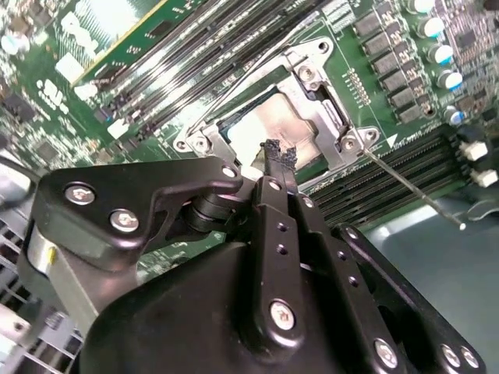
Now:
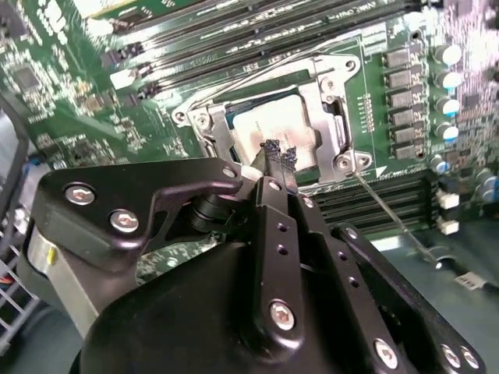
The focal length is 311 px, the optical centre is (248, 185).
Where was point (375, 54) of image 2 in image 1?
[345, 27]
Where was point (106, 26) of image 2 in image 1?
[91, 87]
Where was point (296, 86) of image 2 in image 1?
[275, 85]
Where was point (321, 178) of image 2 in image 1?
[330, 165]
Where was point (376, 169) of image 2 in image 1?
[387, 139]
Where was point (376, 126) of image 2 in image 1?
[372, 97]
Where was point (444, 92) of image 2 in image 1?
[432, 40]
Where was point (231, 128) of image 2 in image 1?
[229, 142]
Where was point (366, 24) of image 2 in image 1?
[324, 3]
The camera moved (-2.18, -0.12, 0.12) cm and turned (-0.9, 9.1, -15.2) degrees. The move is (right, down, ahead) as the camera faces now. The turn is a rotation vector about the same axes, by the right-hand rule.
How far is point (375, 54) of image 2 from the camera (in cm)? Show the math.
In image 1: (345, 27)
Lens distortion: small
With the camera's turn undone = (345, 27) rotated by (0.9, -9.1, 15.2) degrees = (331, 52)
Shift in x = 331 - 375 = -44 px
Pixels from centre = 331 - 248 = 83 px
Depth = (focal length * move right - pixels from centre * move ahead) / shift = (311 * (-2.18) - 83 * 0.12) / (-44) = (-677.98 - 9.96) / (-44) = -687.94 / (-44) = 15.6 cm
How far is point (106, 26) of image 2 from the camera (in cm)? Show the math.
In image 1: (91, 87)
Lens distortion: small
With the camera's turn undone = (91, 87) rotated by (0.9, -9.1, 15.2) degrees = (59, 24)
Shift in x = 59 - 106 = -47 px
Pixels from centre = 59 - 248 = -189 px
Depth = (focal length * move right - pixels from centre * move ahead) / shift = (311 * (-2.18) - (-189) * 0.12) / (-47) = (-677.98 - (-22.68)) / (-47) = -655.3 / (-47) = 13.9 cm
